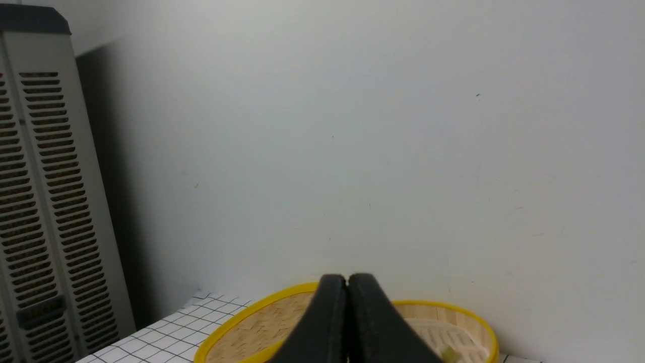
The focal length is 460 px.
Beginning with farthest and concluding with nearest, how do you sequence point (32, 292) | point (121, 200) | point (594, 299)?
point (121, 200)
point (32, 292)
point (594, 299)

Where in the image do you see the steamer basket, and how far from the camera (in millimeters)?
(474,323), 681 millimeters

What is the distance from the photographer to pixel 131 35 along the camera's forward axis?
1081 mm

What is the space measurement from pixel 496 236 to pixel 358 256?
10.30 inches

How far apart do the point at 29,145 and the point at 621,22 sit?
3.791ft

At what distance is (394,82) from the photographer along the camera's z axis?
0.693m

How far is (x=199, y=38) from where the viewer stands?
0.940 metres

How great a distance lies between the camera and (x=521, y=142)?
0.602 meters

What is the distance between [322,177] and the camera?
32.79 inches

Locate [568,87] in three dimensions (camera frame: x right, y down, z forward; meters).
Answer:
(0.284, -0.123, 0.552)

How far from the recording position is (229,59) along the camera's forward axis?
2.957ft

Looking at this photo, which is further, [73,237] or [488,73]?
[73,237]

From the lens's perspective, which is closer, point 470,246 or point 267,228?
point 470,246

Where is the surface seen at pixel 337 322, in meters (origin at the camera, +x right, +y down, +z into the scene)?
(0.001, 0.026, 0.090)

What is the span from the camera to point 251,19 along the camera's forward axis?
0.841 m

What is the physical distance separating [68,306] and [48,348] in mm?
101

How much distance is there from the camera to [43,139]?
1082 millimetres

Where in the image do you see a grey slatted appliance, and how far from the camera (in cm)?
(35,201), 106.3 cm

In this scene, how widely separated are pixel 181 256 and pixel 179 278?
0.249 feet
